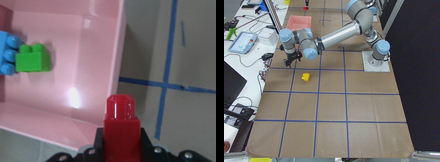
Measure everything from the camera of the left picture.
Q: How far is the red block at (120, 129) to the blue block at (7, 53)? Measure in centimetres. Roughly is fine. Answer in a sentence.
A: The distance is about 33 centimeters.
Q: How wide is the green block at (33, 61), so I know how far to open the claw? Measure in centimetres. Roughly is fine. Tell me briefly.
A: Just about 7 centimeters.
